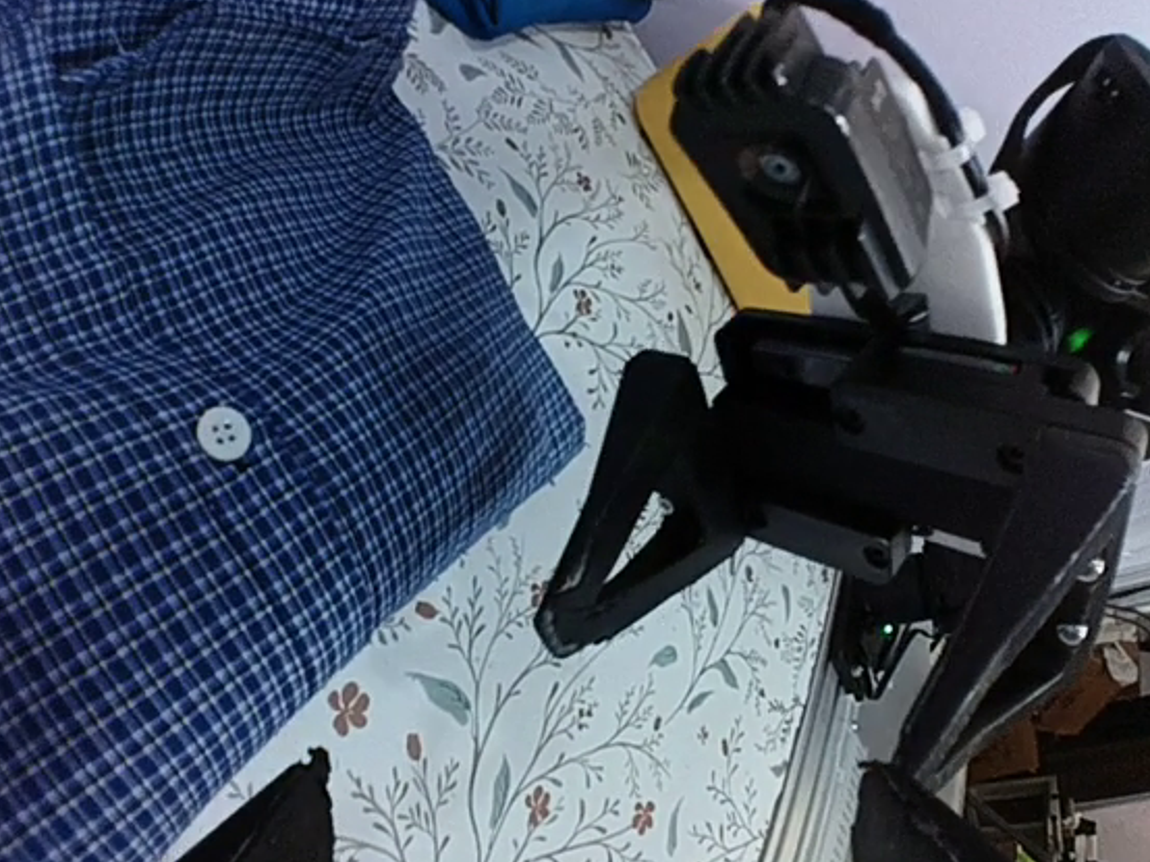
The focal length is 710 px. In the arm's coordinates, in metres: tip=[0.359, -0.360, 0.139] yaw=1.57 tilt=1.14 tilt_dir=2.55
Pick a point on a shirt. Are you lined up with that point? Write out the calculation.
Shirt: pixel (144, 358)
Going straight down, the gripper lands at: (232, 751)
Error right in the image ~ -0.055 m
Error up in the image ~ 0.087 m
Image right, in the arm's axes = (cos(yaw), sin(yaw)) = (cos(1.57), sin(1.57)) = (0.001, 1.000)
Image up, in the arm's axes = (-sin(yaw), cos(yaw)) = (-1.000, 0.001)
Move = error right * image right + error up * image up = -0.055 * (0.001, 1.000) + 0.087 * (-1.000, 0.001) = (-0.087, -0.055) m
Target = tip + move = (0.359, -0.360) + (-0.087, -0.055) = (0.272, -0.415) m
Length of the move = sqrt((-0.087)**2 + (-0.055)**2) = 0.103 m
Lined up (within 0.02 m)? 0.103 >= 0.02, so no
